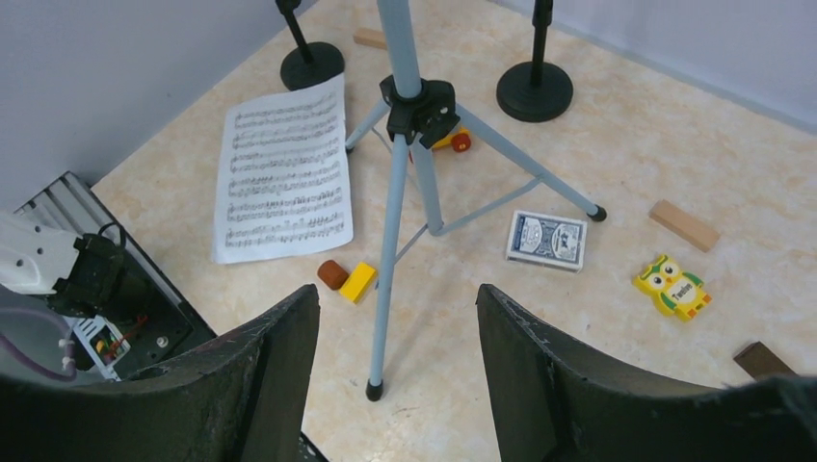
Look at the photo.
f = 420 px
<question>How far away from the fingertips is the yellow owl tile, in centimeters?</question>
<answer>About 44.3 cm straight-line.</answer>
